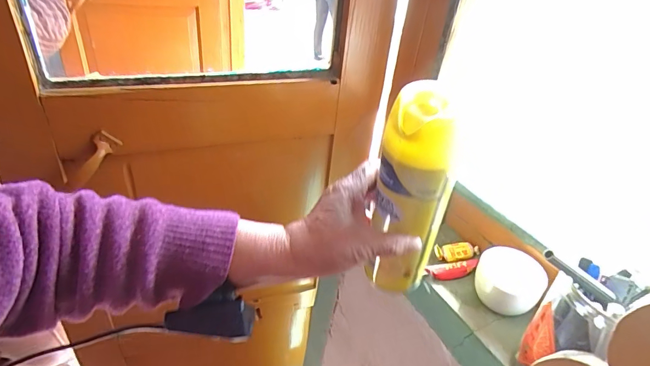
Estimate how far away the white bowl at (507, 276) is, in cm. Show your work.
Edges: (474, 281), (548, 281)
Physical span ≈ 8.5 cm
Apparent span = 548 - 474 = 74 px
Focal length ≈ 390 px
Distance = focal length * physical span / apparent span = 390 * 8.5 / 74 = 44.8 cm
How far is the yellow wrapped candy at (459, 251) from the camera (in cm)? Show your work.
Edges: (434, 254), (479, 249)
Physical span ≈ 5.9 cm
Apparent span = sqrt((479 - 434)^2 + (254 - 249)^2) = 45 px
Distance = focal length * physical span / apparent span = 390 * 5.9 / 45 = 51.1 cm
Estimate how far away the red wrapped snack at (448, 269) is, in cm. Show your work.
Edges: (424, 270), (478, 261)
Physical span ≈ 6.8 cm
Apparent span = sqrt((478 - 424)^2 + (270 - 261)^2) = 55 px
Distance = focal length * physical span / apparent span = 390 * 6.8 / 55 = 48.2 cm
